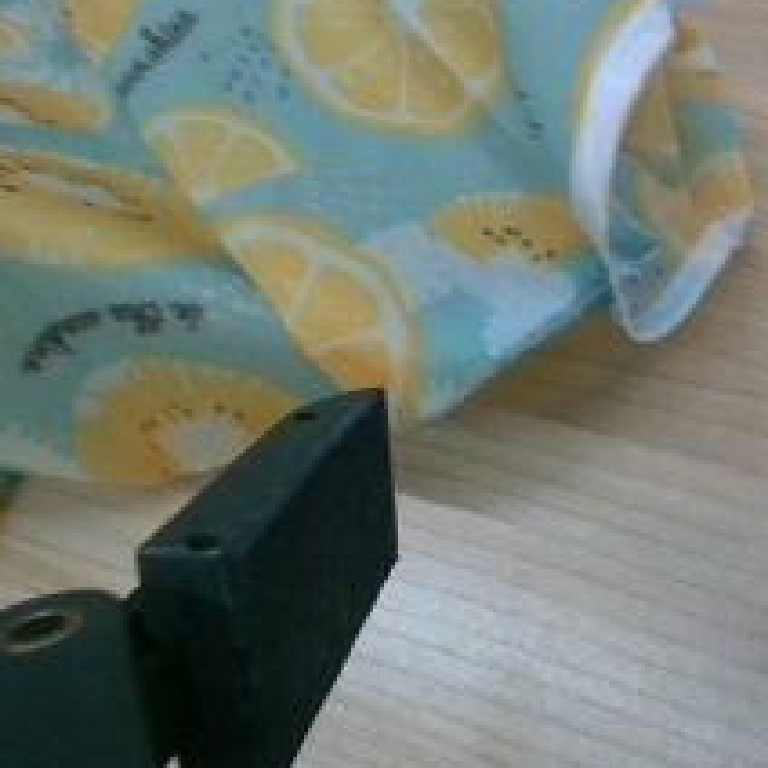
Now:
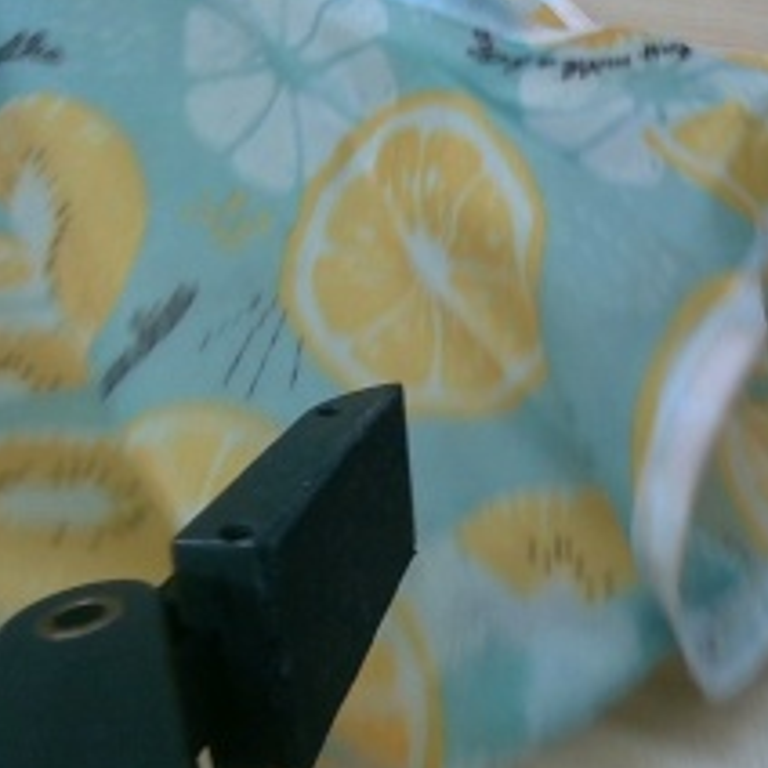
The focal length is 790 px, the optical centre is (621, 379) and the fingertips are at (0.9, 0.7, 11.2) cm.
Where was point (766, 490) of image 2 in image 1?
[675, 222]
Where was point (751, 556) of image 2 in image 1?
[664, 251]
